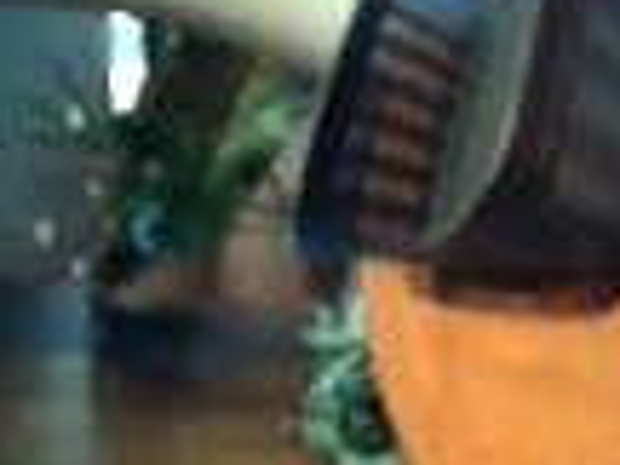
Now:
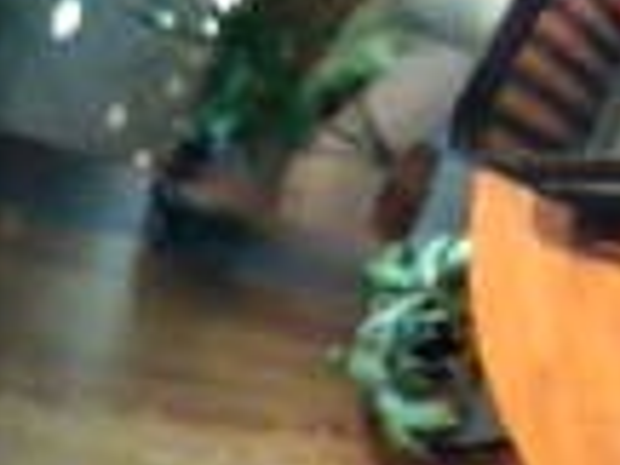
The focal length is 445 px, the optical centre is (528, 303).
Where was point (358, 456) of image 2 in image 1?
out of view
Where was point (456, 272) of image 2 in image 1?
hidden
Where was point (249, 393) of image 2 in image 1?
out of view
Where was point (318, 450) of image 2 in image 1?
out of view
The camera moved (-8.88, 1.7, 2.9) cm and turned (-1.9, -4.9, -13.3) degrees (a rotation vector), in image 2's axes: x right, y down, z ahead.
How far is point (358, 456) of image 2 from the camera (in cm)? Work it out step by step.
Same point in image 1: out of view, so can't triangulate
Depth by eye ≈ 106.9 cm
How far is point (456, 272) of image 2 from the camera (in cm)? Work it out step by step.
Same point in image 1: hidden, so can't triangulate
Depth by eye ≈ 106.9 cm
